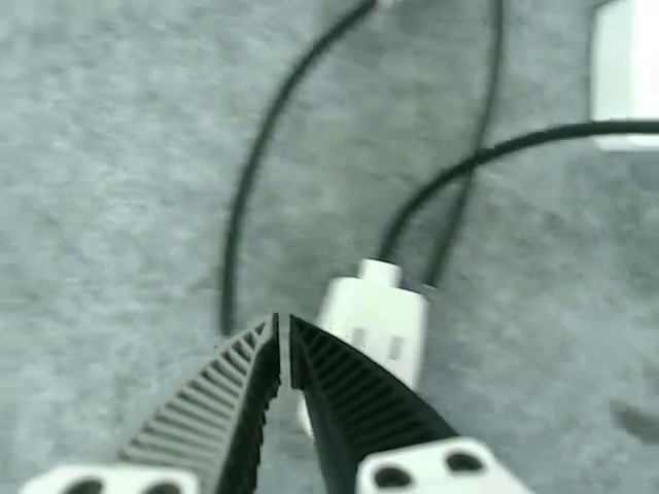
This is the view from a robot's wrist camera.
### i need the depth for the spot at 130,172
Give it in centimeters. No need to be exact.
15

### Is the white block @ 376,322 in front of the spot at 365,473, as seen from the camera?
no

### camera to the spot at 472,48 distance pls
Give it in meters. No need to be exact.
0.16

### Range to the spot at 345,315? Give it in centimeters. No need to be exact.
14

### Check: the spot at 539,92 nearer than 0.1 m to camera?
no

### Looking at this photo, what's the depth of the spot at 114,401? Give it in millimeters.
148

